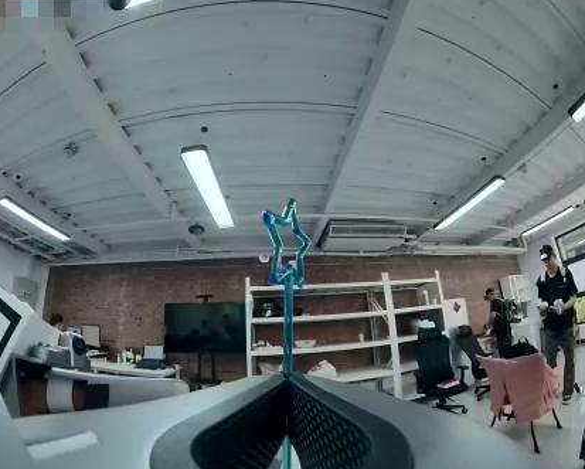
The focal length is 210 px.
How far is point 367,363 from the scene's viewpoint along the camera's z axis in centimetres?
284.8

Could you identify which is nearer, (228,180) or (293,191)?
(228,180)

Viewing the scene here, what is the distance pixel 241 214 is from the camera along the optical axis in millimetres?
2995

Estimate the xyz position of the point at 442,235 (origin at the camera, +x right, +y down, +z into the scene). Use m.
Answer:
(3.104, -0.067, 3.967)

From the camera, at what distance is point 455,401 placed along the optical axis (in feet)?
6.372

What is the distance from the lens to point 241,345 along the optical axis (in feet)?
8.301

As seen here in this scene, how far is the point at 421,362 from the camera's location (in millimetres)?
2172

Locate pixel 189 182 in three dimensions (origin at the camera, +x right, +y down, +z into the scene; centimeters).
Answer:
(-113.1, -60.6, 225.7)

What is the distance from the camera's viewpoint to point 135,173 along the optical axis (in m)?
1.834

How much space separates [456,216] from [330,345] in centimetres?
251.7

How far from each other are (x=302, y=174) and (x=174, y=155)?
1.299m

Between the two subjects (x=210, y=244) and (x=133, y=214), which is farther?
(x=210, y=244)

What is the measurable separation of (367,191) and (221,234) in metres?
2.333

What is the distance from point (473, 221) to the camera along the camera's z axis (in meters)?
3.399

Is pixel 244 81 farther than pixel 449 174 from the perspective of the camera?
No

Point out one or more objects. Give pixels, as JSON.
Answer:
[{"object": "star stick", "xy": [289, 282]}]

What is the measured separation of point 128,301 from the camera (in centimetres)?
304.7

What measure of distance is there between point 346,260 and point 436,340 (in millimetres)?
1927
